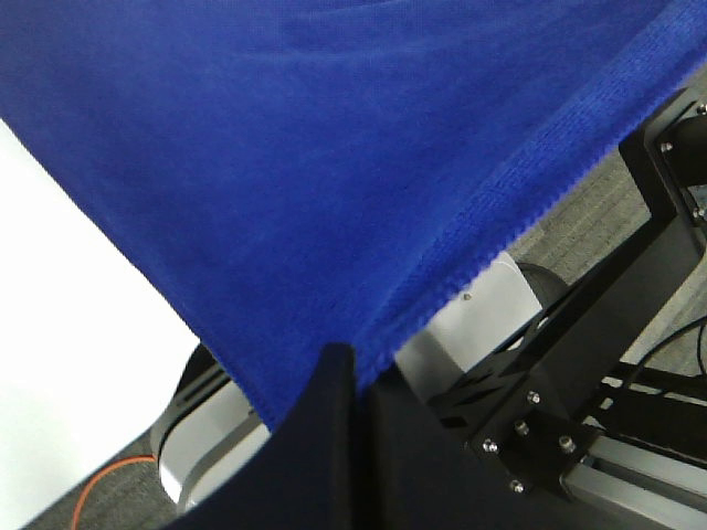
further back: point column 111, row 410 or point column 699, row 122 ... Point column 699, row 122.
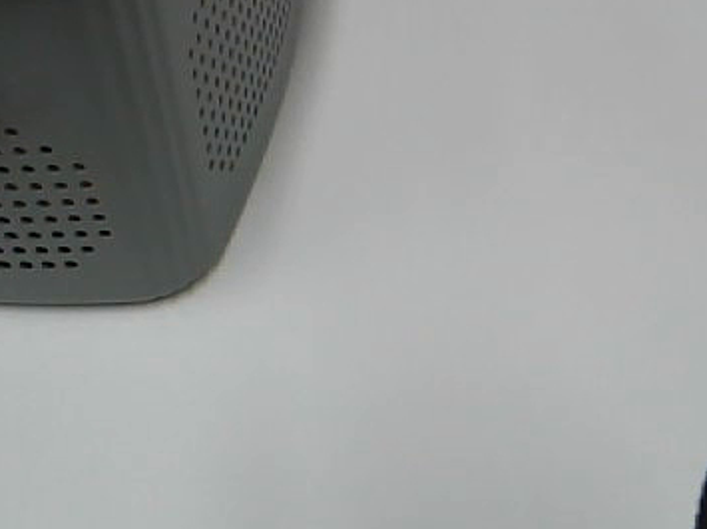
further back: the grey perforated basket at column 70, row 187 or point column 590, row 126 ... Point column 590, row 126.
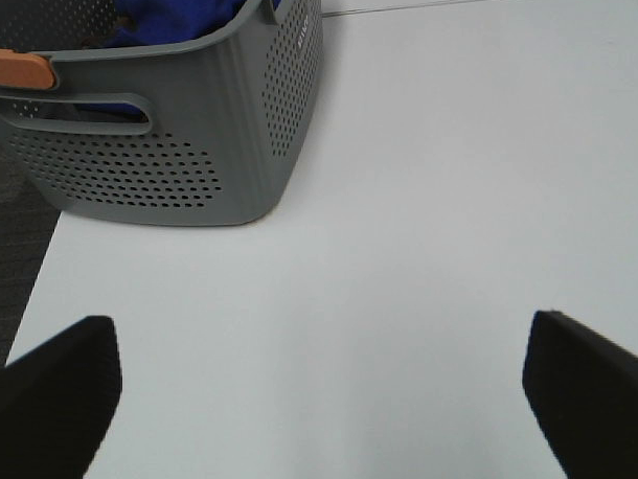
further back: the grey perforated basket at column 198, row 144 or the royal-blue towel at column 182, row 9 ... The royal-blue towel.
